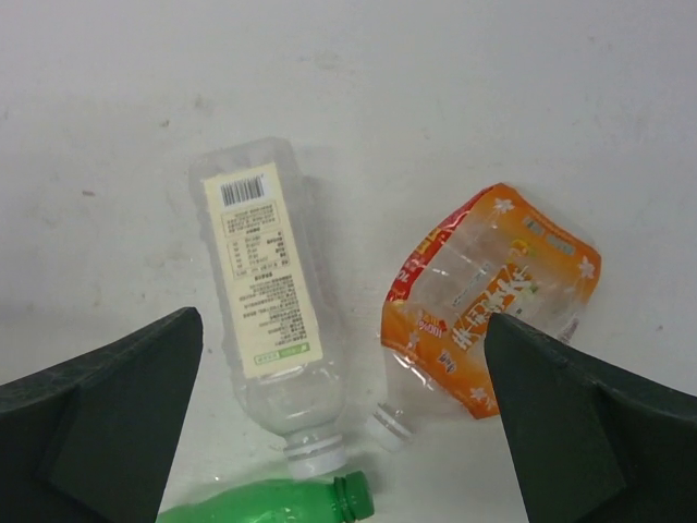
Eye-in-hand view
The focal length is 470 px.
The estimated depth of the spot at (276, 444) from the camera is 36.4 cm.
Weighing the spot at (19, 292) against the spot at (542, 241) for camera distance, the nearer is the spot at (542, 241).
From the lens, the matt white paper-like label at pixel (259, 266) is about 30.9 cm away.
